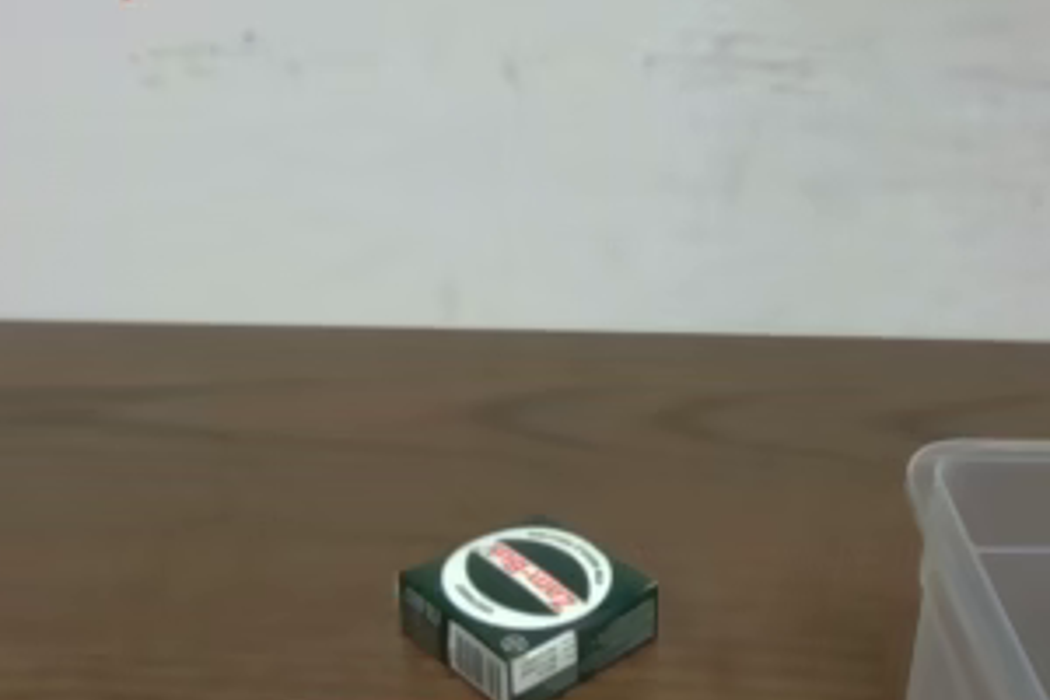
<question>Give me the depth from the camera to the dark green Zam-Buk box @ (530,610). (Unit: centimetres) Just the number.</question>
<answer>36.1</answer>
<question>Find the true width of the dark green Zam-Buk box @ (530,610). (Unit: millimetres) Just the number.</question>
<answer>68</answer>
